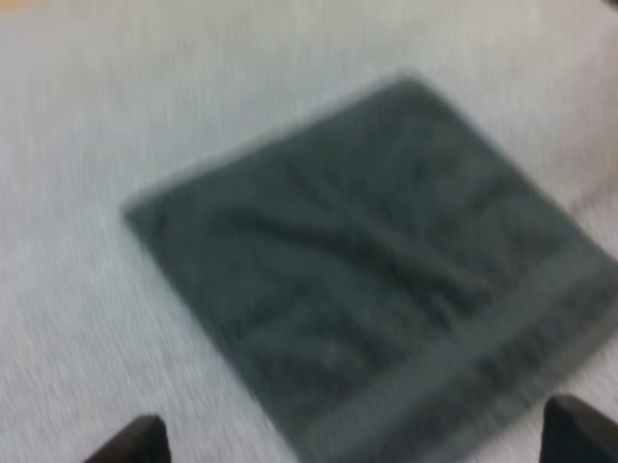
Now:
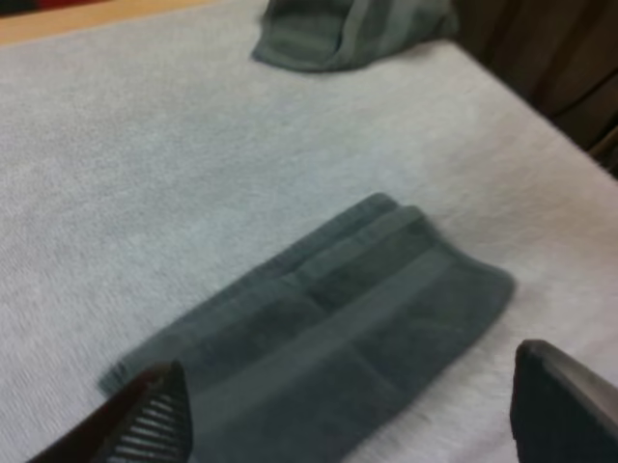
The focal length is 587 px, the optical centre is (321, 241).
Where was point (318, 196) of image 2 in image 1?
[351, 97]
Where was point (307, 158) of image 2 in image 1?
[340, 54]
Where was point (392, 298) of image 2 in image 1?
[426, 204]
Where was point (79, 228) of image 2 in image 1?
[122, 153]
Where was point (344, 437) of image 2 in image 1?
[376, 342]
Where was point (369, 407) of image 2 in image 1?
[400, 313]
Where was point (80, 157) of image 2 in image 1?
[115, 78]
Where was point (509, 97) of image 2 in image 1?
out of view
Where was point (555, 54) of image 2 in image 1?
out of view
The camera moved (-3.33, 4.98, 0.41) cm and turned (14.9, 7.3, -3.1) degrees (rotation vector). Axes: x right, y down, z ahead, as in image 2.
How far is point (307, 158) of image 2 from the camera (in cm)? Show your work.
Same point in image 1: (340, 54)
Lens distortion: small
Without the rotation = (340, 54) rotated by (-14.9, -7.3, 3.1) degrees = (271, 212)
Shift in y = 212 − 158 = 54 px
Pixels from centre = 212 − 241 = -29 px
Depth = (focal length × move down − pixels from centre × move ahead) / shift = (587 × 4.98 − (-29) × 0.41) / 54 = (2923.26 − (-11.89)) / 54 = 2935.15 / 54 = 54.4 cm
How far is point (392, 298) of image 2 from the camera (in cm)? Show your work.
Same point in image 1: (426, 204)
Lens distortion: small
Without the rotation = (426, 204) rotated by (-14.9, -7.3, 3.1) degrees = (349, 362)
Shift in y = 362 − 298 = 64 px
Pixels from centre = 362 − 241 = 121 px
Depth = (focal length × move down − pixels from centre × move ahead) / shift = (587 × 4.98 − 121 × 0.41) / 64 = (2923.26 − 49.61) / 64 = 2873.65 / 64 = 44.9 cm
